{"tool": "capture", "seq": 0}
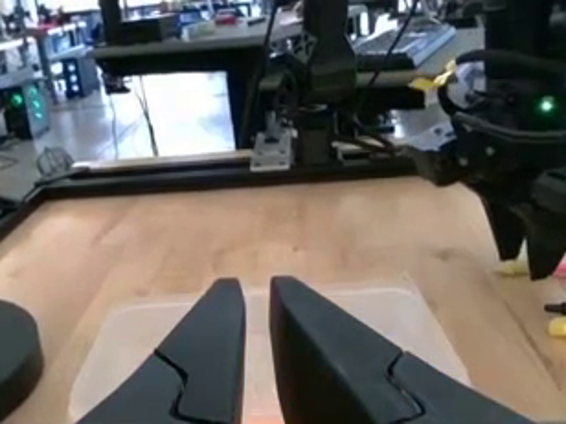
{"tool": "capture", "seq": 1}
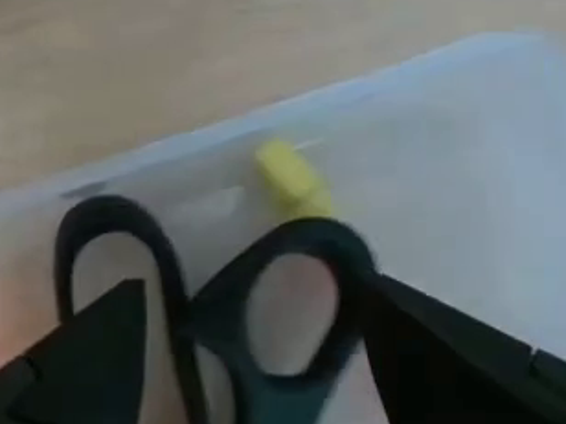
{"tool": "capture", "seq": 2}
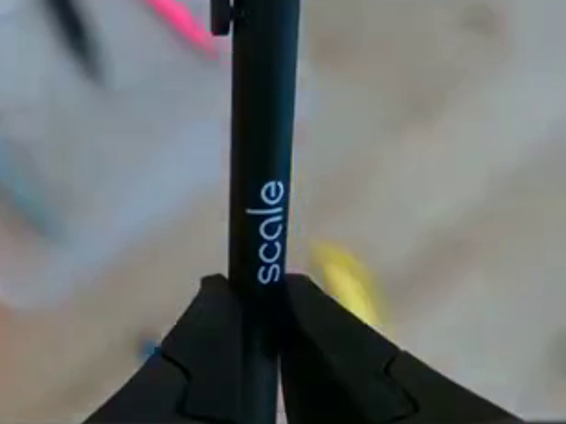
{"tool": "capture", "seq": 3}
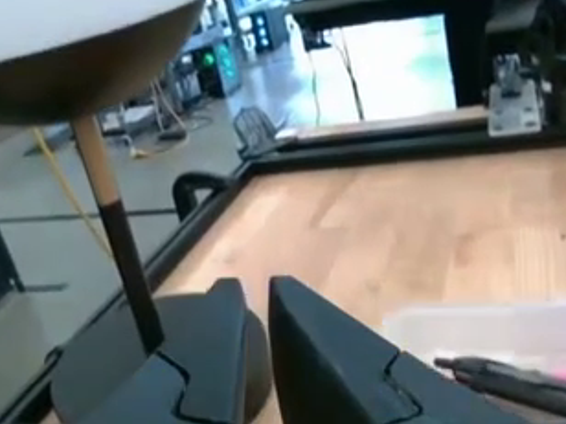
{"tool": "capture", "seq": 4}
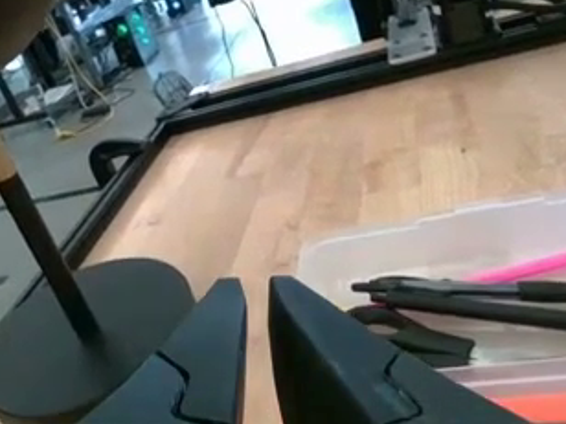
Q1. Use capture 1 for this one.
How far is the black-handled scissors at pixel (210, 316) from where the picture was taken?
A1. That's 11.8 centimetres.

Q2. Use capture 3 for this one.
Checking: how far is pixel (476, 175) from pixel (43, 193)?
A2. That's roughly 330.0 centimetres.

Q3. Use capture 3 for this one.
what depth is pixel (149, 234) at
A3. I'd estimate 250.6 centimetres.

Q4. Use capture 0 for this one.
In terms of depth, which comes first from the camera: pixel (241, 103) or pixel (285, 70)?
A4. Pixel (285, 70) sits closer.

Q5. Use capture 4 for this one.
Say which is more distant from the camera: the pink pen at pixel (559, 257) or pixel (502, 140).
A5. Pixel (502, 140), by depth.

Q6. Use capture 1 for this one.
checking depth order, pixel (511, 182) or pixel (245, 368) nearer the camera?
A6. The closer one is pixel (245, 368).

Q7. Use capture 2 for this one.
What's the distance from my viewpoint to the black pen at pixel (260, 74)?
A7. Roughly 7.2 centimetres from the viewpoint.

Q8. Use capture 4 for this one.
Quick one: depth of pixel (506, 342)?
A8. The camera is 32.0 centimetres from pixel (506, 342).

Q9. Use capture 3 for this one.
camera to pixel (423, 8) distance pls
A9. It's about 105.2 centimetres away.

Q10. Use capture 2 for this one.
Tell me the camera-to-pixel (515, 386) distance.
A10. Maybe 27.9 centimetres.

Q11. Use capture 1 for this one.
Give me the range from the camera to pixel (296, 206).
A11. Around 12.8 centimetres.

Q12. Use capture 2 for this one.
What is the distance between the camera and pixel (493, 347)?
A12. Its depth is about 27.3 centimetres.

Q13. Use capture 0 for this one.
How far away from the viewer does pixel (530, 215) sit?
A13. About 44.2 centimetres.

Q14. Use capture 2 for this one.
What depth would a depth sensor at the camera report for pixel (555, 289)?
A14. 28.5 centimetres or so.

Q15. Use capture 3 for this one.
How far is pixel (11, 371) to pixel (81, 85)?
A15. My estimate is 187.0 centimetres.

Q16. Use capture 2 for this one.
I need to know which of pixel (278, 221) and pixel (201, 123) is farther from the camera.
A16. Pixel (201, 123) is farther.

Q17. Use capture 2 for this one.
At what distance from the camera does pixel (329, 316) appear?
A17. The depth is 8.8 centimetres.

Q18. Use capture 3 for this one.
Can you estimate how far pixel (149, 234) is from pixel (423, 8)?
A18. Roughly 172.3 centimetres.

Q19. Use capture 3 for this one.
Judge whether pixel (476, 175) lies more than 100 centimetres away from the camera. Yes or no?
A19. no

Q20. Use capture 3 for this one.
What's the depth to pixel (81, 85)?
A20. Roughly 25.8 centimetres.

